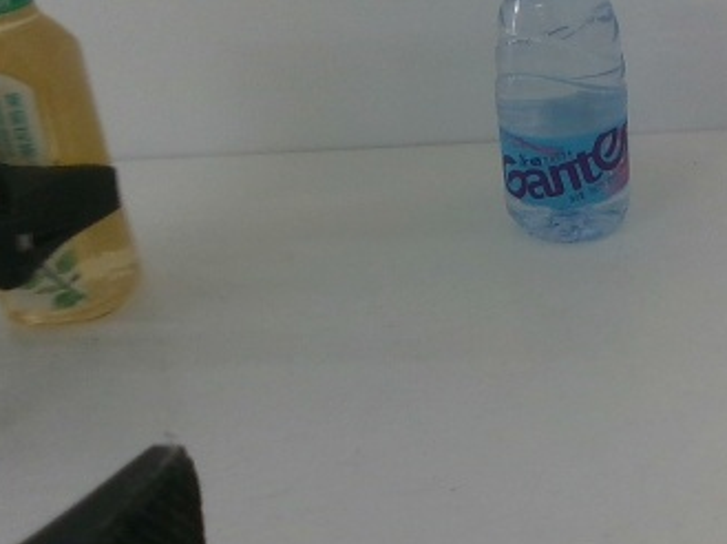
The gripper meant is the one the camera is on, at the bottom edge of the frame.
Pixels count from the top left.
**Question:** How far is the bottle seen at (564, 118) laterally from where the fingertips are, in mm?
**Answer:** right by 45 mm

**Question:** Along the gripper's forward direction, how far do the fingertips have left to the bottle seen at (564, 118), in mm?
**Answer:** 370 mm

